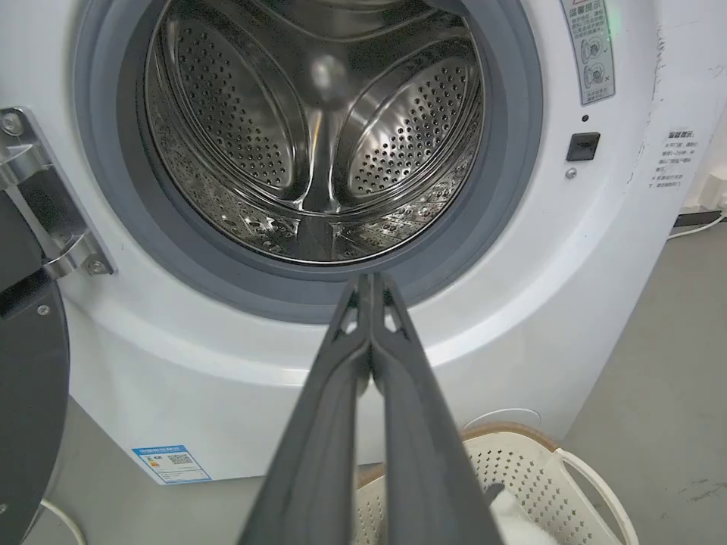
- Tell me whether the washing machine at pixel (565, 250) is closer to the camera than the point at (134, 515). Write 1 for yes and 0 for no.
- 1
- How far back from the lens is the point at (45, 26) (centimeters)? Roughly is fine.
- 22 centimeters
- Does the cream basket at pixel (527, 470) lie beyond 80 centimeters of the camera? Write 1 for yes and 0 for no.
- 0
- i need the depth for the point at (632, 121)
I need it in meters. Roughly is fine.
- 0.26 meters
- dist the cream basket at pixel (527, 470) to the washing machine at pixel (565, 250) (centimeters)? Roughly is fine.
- 30 centimeters
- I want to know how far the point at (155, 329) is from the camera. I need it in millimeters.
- 374 millimeters
